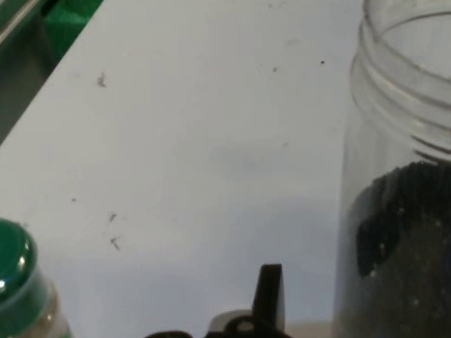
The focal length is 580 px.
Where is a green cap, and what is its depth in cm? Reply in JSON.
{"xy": [18, 285], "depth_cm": 17.9}
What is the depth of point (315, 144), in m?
0.372
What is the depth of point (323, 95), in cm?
40.8
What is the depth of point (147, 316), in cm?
28.3
